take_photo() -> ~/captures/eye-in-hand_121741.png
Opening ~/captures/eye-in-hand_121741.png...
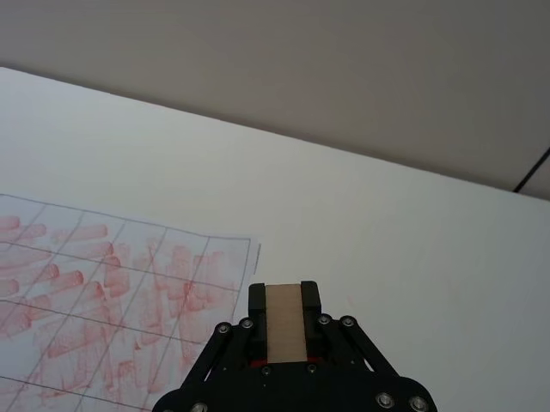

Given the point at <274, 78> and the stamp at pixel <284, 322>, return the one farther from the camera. the point at <274, 78>
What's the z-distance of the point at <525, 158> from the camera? around 28.7 cm
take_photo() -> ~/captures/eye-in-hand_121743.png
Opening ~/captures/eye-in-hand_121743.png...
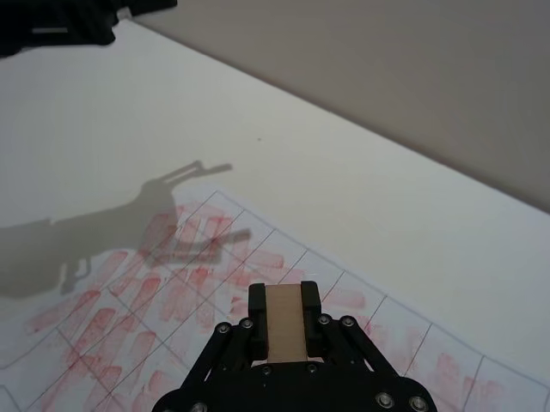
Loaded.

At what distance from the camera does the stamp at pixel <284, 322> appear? around 15.0 cm
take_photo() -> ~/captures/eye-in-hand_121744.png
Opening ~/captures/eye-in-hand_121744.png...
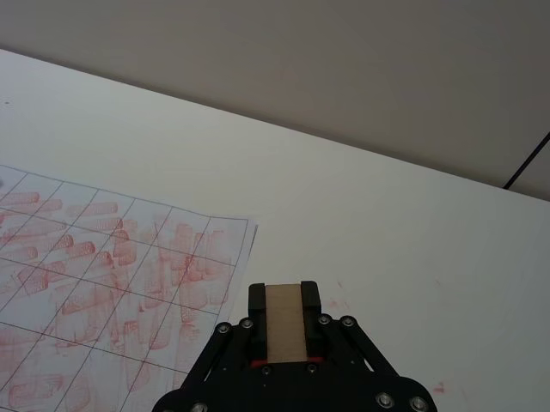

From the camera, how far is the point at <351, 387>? around 10.0 cm
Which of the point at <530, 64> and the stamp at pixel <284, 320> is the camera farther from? the point at <530, 64>
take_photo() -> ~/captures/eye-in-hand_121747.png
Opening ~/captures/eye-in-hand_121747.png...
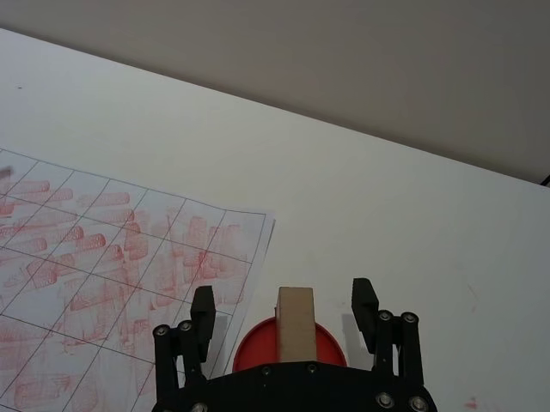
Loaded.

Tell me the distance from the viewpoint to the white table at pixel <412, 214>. around 27.0 cm
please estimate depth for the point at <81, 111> around 31.8 cm
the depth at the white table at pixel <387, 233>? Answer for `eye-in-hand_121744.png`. around 28.1 cm
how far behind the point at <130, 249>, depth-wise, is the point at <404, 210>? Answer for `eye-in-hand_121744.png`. around 4.7 cm
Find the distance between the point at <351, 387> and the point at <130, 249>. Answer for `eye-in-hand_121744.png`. around 19.8 cm
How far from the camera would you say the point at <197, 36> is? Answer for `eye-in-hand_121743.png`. around 46.7 cm
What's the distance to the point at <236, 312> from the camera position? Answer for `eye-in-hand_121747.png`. around 21.2 cm
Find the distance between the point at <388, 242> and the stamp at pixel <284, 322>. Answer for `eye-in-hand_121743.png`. around 13.8 cm
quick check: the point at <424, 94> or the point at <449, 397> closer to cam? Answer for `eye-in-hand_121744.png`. the point at <449, 397>
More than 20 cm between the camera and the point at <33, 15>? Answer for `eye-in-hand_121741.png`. yes
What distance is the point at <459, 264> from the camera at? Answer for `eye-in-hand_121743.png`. around 24.0 cm
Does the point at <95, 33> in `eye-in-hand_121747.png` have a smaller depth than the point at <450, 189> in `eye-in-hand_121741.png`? no
